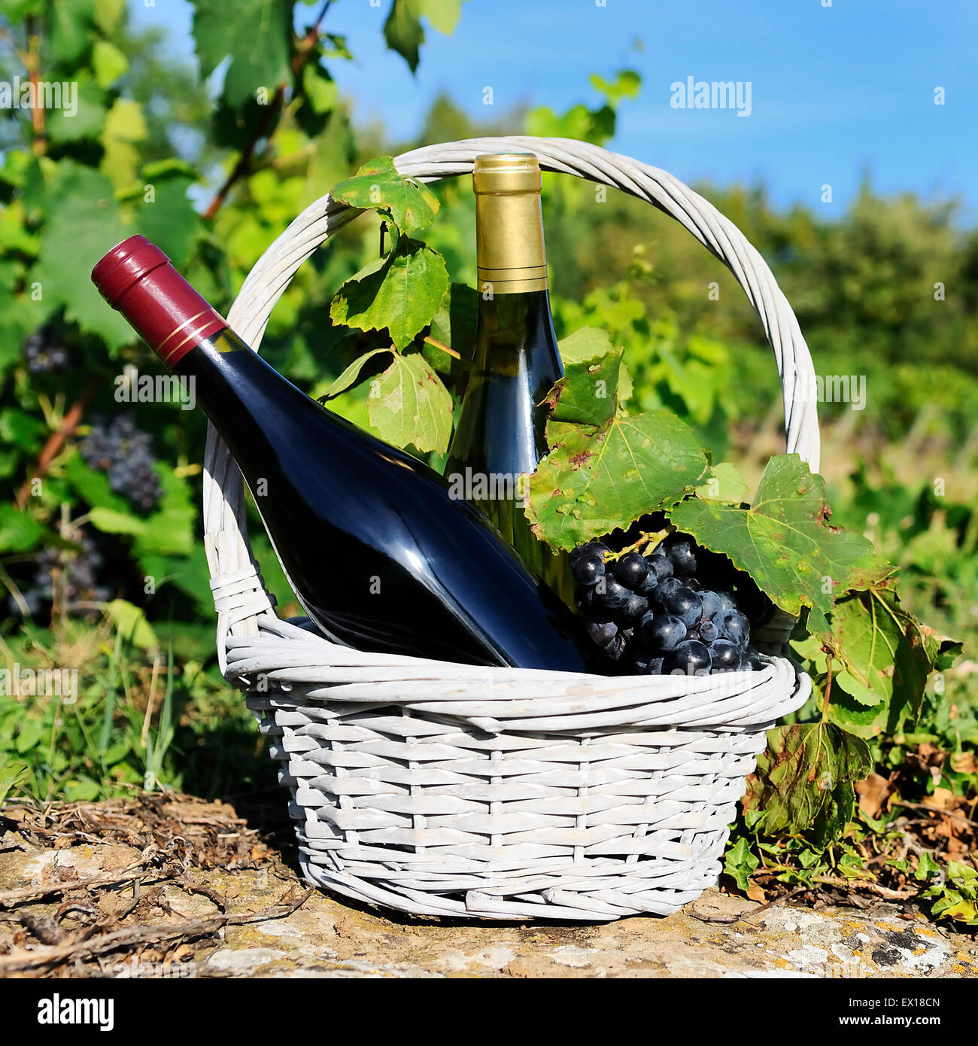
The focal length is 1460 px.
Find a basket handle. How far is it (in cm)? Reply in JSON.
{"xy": [447, 164], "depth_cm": 70.0}
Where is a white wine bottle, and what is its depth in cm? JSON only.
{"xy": [508, 360], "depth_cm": 74.8}
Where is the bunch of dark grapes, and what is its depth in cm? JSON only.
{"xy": [660, 612], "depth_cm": 61.5}
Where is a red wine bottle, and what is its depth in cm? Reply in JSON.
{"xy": [347, 500], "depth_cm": 69.3}
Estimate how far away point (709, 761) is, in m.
0.611
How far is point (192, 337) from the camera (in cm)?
65.8
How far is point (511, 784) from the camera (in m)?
0.596
